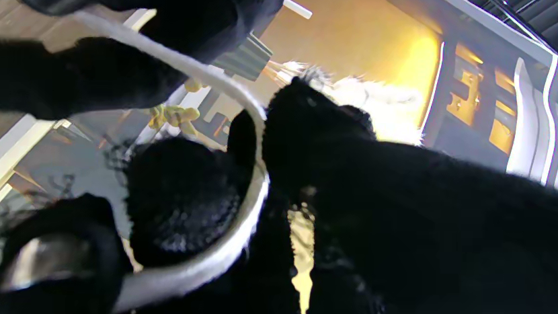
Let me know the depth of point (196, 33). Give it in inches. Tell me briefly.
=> About 4.8 inches.
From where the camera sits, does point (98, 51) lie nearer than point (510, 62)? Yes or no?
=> Yes.
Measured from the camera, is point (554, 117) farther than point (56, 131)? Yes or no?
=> Yes.
